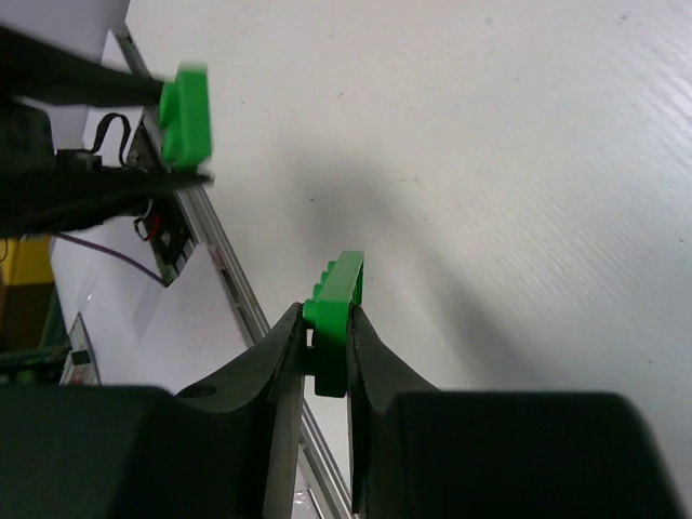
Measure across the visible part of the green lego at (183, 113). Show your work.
Physical size ≈ 3.6 cm
Edge pixels: (181, 65), (187, 166)
Size in the image = √((187 − 181)² + (166 − 65)²) = 101 px
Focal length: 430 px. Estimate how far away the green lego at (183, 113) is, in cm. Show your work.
Depth = focal length × physical size / size in the image = 430 × 3.6 / 101 = 15.3 cm
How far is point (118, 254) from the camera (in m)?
0.679
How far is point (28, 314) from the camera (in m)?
3.837
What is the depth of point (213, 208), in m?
0.473
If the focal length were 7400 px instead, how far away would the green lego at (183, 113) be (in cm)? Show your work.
Depth = focal length × physical size / size in the image = 7400 × 3.6 / 101 = 263.8 cm
